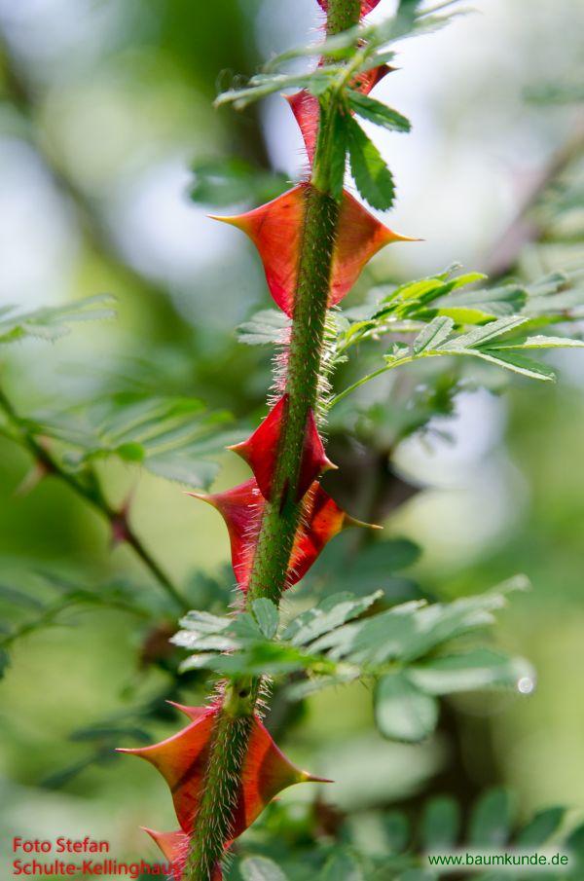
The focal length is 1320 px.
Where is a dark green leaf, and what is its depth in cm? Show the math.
Position in the image: (470, 672)
Edge pixels: (408, 676), (531, 668)
Span in the image = sqrt((531 - 408)^2 + (676 - 668)^2) = 123 px
True span: about 1.7 cm
Distance = focal length * true span / span in the image = 1320 * 1.7 / 123 = 18.2 cm
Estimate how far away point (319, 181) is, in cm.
20.8
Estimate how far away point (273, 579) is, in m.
0.210
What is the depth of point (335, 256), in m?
0.215
